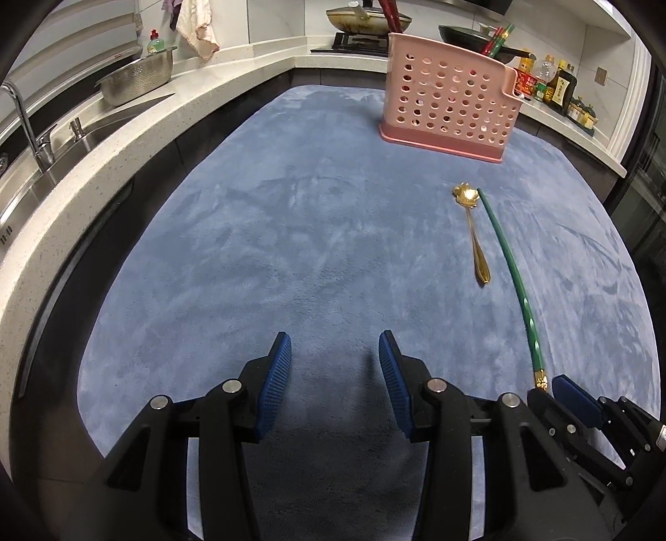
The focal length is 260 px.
**Question:** Judging by depth only, is the spot at column 485, row 404 nearer to the viewer than the spot at column 135, row 127? Write 1 for yes and 0 for no.
**Answer:** 1

**Question:** Distance of the spot at column 480, row 236 from the lens (mm)? Roughly is fine.
**Answer:** The picture puts the spot at column 480, row 236 at a depth of 205 millimeters.

**Question:** How far does the spot at column 179, row 367 lie from the point of view of this shot (mm)? Roughly is fine.
**Answer:** The spot at column 179, row 367 sits 136 millimeters from the camera.

**Question:** Looking from the camera, how much further away is the spot at column 256, row 301 than the spot at column 197, row 426 (mm)? Roughly is fine.
**Answer:** From the camera, the spot at column 256, row 301 is more distant than the spot at column 197, row 426 by 102 millimeters.

**Question:** Camera distance of the spot at column 346, row 318 (mm)? Roughly is fine.
**Answer:** The camera is separated from the spot at column 346, row 318 by 160 millimeters.

